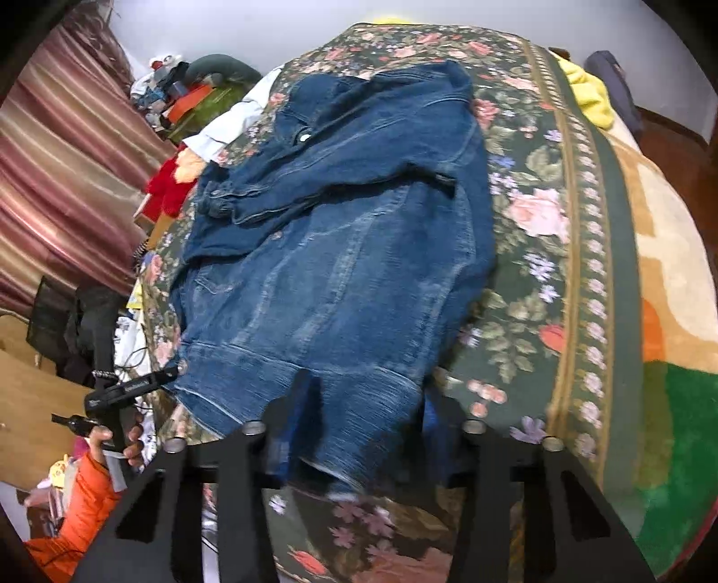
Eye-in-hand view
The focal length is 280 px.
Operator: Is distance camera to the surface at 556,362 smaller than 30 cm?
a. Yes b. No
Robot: a. Yes
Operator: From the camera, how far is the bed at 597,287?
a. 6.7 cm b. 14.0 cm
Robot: b. 14.0 cm
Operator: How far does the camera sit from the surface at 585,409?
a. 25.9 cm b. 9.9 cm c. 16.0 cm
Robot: b. 9.9 cm
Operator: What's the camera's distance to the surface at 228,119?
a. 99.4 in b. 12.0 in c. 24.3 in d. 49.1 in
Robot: c. 24.3 in
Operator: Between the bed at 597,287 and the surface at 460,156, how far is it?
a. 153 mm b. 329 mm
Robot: a. 153 mm
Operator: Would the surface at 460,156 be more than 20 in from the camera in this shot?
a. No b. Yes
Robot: a. No
